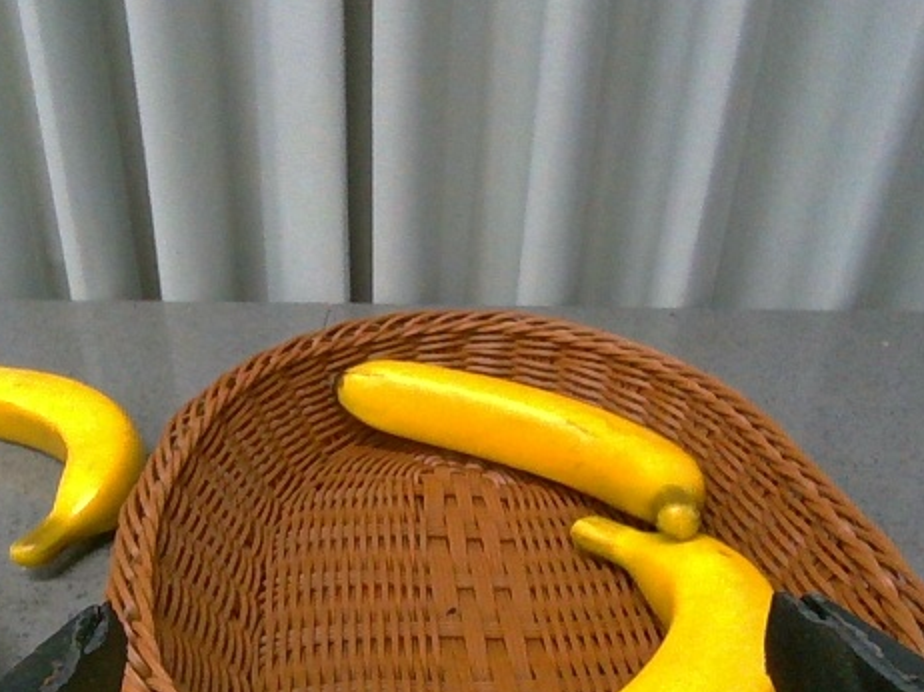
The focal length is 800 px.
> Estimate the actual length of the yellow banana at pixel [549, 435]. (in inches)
~6.9 in
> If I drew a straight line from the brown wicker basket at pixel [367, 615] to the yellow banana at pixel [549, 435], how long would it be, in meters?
~0.123 m
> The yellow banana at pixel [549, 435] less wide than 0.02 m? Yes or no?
No
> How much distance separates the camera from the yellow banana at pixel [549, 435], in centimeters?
~36.7 cm
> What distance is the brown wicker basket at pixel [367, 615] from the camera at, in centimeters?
~31.2 cm
